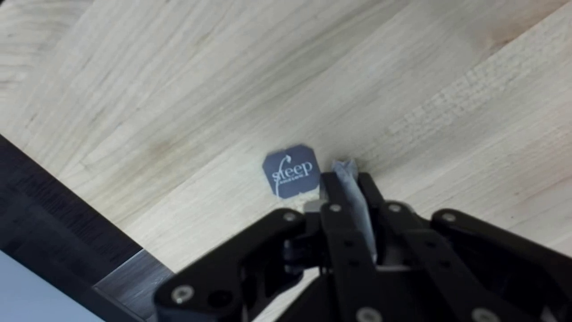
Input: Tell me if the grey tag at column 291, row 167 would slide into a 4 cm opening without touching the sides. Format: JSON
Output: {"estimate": true}
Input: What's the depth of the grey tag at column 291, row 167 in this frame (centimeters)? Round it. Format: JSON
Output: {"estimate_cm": 17}
